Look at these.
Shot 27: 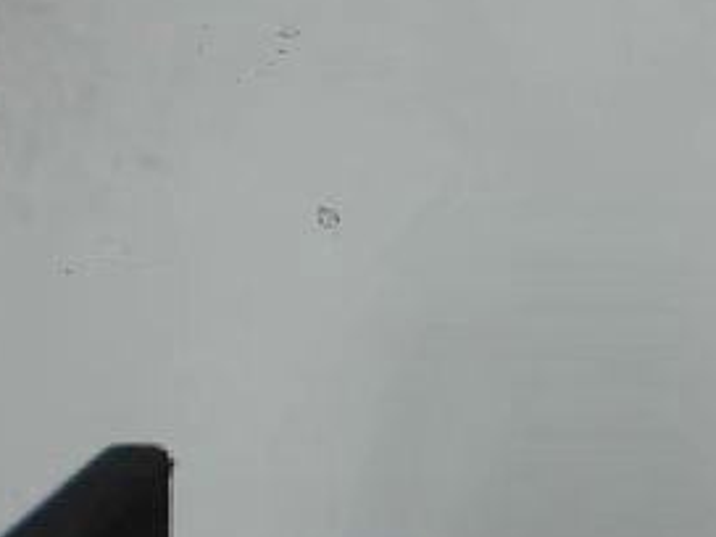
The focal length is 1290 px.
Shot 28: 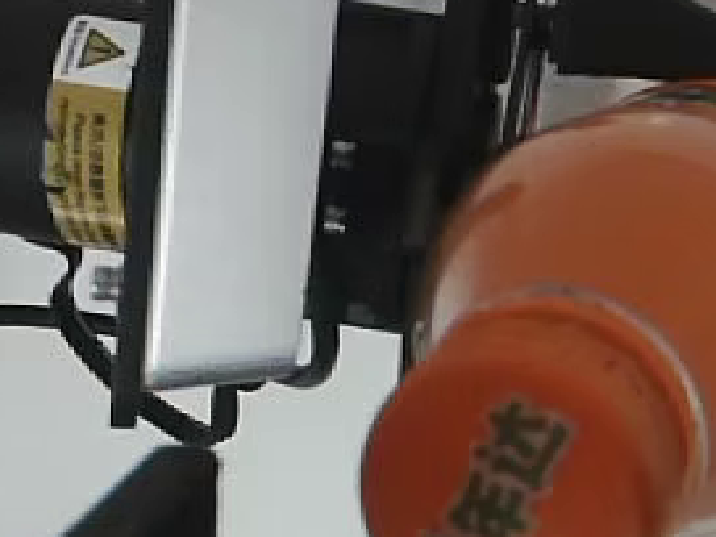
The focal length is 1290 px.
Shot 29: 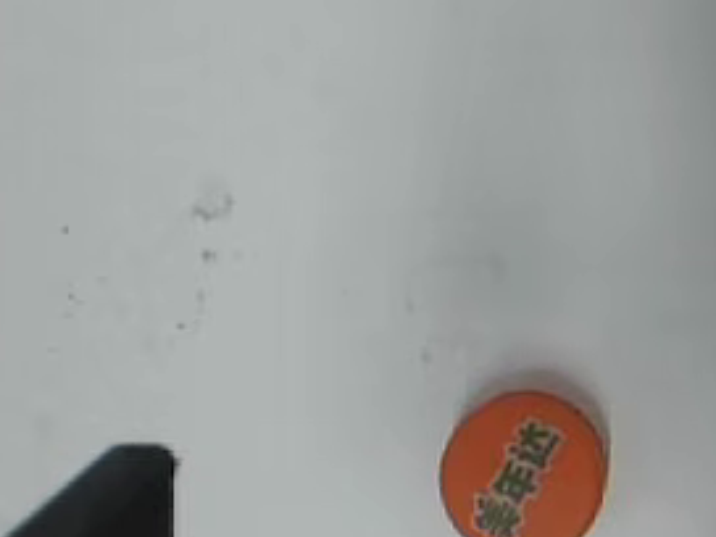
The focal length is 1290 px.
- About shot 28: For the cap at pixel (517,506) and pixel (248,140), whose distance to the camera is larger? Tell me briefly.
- Pixel (248,140), it's more distant.
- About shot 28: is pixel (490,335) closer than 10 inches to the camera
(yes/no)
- yes
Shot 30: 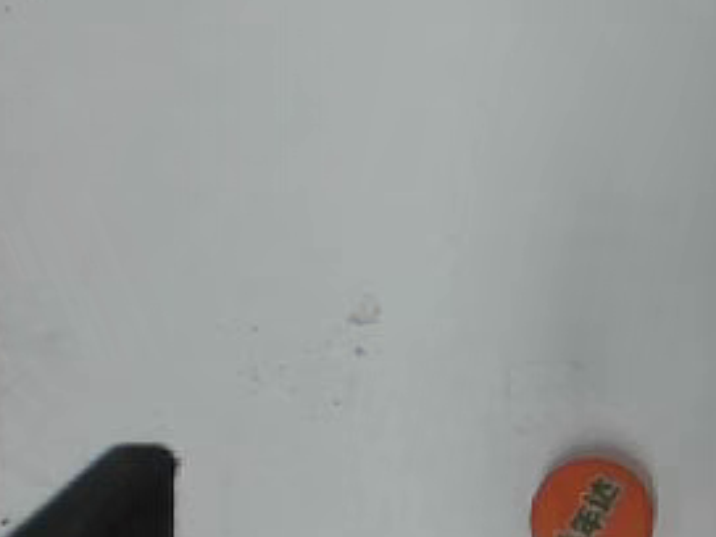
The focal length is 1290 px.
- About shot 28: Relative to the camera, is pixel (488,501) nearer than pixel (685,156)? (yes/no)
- yes
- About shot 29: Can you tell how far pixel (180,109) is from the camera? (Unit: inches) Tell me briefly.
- Somewhere near 9.8 inches.
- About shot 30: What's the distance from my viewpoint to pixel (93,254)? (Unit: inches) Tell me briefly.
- I'd estimate 13.8 inches.
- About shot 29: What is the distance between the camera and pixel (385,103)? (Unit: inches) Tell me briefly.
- Around 9.4 inches.
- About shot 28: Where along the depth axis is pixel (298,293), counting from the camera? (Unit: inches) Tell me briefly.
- I'd estimate 7.6 inches.
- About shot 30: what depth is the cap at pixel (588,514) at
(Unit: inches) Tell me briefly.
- It's 11.6 inches away.
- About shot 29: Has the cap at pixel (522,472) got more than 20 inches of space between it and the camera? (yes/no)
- no
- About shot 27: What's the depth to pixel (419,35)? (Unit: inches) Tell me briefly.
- About 18.4 inches from the camera.
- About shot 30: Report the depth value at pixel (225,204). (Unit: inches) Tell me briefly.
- It's about 13.6 inches away.
